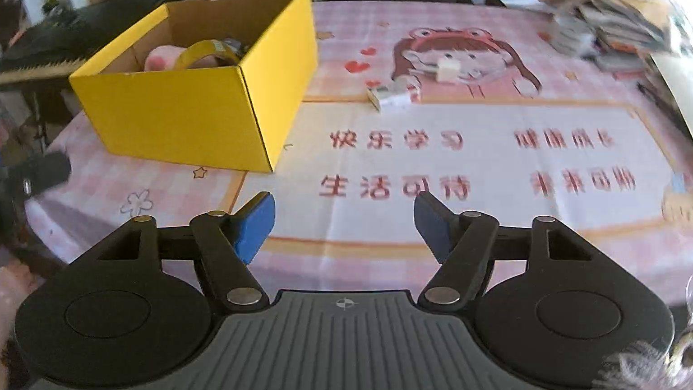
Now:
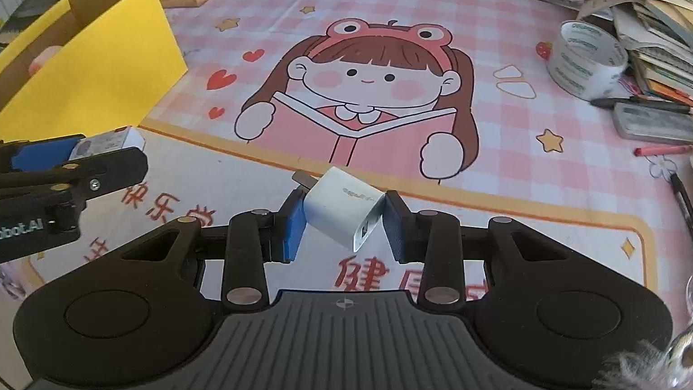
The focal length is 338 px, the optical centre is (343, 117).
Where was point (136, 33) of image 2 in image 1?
[303, 24]
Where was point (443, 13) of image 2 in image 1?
[474, 21]
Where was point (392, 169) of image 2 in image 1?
[506, 95]
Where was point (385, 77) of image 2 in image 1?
[470, 56]
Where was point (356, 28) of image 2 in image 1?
[429, 33]
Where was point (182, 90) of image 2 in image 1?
[327, 76]
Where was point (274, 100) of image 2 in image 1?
[412, 73]
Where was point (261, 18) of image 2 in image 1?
[350, 30]
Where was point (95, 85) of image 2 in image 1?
[290, 57]
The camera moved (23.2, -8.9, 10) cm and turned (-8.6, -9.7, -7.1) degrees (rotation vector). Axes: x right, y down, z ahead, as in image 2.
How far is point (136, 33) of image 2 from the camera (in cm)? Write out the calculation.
In image 1: (303, 24)
Lens distortion: too large to triangulate
Depth ~ 27.0 cm
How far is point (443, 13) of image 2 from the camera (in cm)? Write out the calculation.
In image 1: (474, 21)
Lens distortion: too large to triangulate
Depth ~ 38.3 cm
